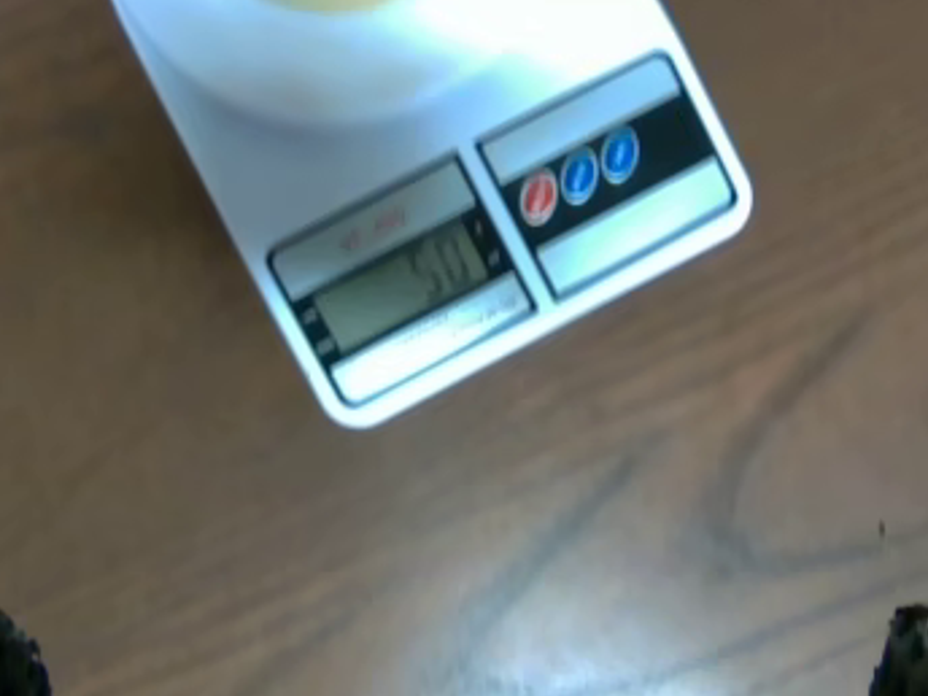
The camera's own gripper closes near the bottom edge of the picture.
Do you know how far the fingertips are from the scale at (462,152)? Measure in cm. I estimate 20.2 cm.
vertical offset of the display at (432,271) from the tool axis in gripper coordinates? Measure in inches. The gripper should go 0.8 in down.
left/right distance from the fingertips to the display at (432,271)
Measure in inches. Around 0.4 in left.
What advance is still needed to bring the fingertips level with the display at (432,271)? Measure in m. Approx. 0.186 m.
